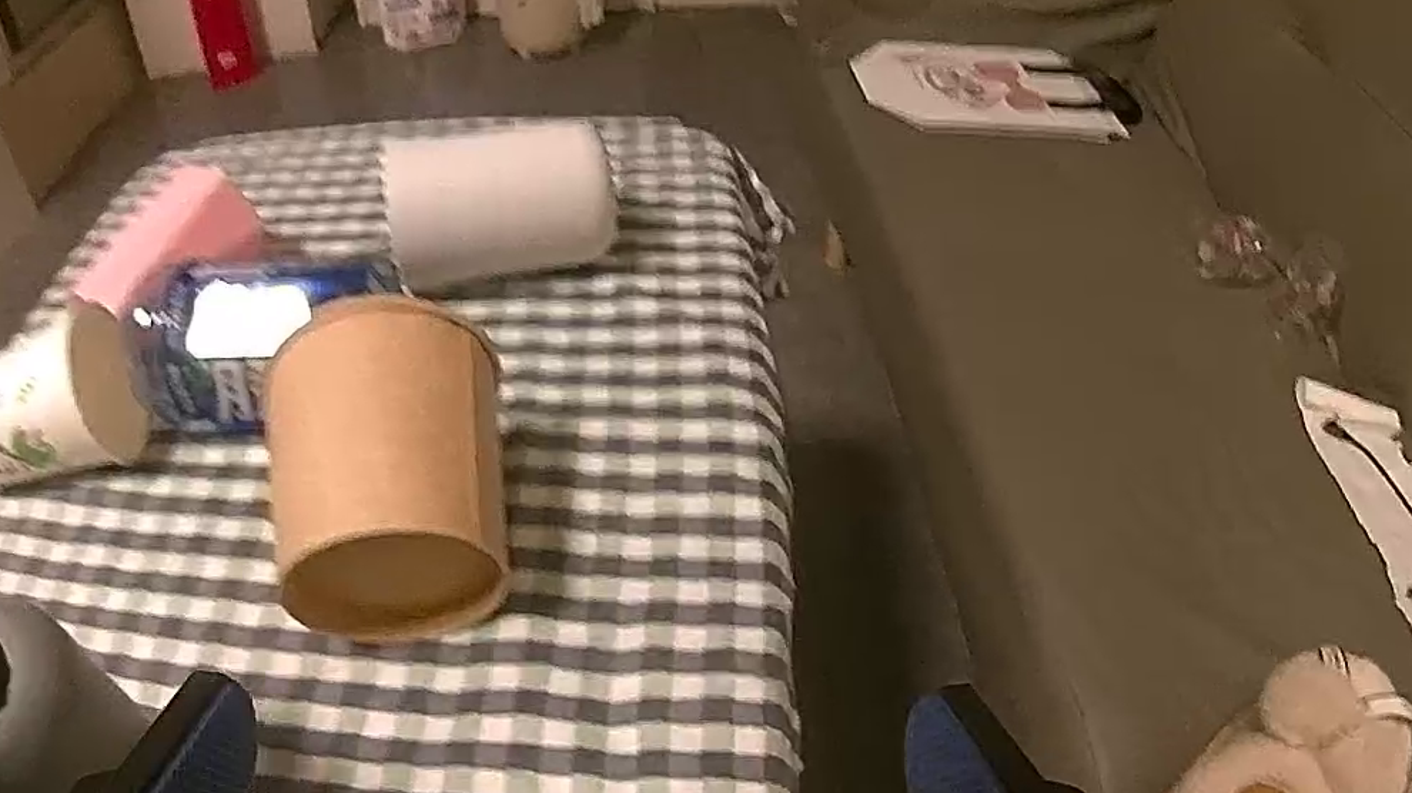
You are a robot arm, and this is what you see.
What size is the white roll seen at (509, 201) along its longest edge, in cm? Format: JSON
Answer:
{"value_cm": 10.2}
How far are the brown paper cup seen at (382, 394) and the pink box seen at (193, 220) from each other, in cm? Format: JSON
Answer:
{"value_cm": 20.0}
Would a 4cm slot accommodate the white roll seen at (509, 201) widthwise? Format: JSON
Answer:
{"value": false}
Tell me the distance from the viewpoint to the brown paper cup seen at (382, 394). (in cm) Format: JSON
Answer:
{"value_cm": 26.8}
